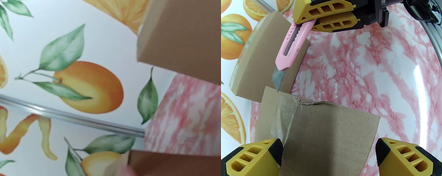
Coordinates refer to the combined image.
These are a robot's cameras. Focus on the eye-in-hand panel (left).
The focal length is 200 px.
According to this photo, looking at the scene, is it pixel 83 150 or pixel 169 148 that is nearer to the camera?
pixel 169 148

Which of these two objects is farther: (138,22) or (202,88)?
(138,22)

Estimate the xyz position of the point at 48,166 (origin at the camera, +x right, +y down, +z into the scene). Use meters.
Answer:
(-0.254, 0.312, 0.717)

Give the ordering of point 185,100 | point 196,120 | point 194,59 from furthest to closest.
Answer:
1. point 185,100
2. point 196,120
3. point 194,59

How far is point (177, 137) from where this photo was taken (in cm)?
47.1

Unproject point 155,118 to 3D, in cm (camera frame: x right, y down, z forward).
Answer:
(16.2, 10.9, 70.5)

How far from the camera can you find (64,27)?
1.900ft

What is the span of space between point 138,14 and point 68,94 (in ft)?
1.420

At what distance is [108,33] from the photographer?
574mm

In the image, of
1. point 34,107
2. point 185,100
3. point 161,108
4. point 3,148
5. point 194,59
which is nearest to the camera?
point 194,59

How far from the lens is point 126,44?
591 mm

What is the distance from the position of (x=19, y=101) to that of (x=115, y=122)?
0.465 metres

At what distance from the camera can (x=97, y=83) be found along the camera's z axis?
2.379ft

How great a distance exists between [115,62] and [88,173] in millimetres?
445

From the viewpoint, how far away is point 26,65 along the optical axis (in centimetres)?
71.3

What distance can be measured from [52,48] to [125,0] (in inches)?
11.49

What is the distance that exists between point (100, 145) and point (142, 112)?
0.745 feet

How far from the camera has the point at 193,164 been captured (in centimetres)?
18.3

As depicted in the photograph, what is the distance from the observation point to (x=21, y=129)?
804 mm

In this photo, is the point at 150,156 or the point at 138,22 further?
the point at 138,22

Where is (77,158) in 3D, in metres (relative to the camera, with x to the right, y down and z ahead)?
(-0.138, 0.287, 0.772)

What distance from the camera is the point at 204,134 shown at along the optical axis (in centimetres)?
34.1

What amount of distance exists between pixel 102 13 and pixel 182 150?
41.7 centimetres
